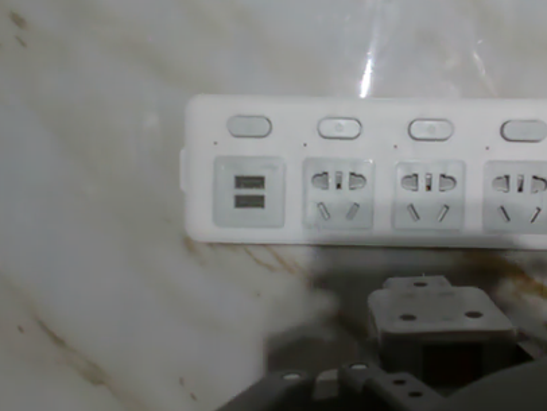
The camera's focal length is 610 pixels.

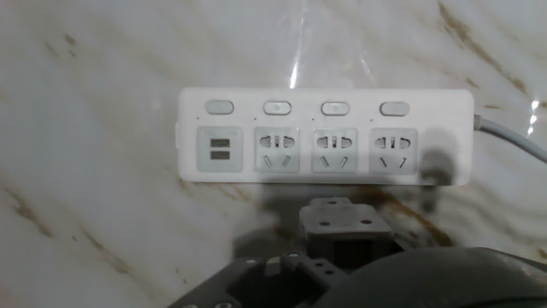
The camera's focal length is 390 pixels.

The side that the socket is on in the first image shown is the right.
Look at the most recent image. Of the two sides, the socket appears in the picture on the right.
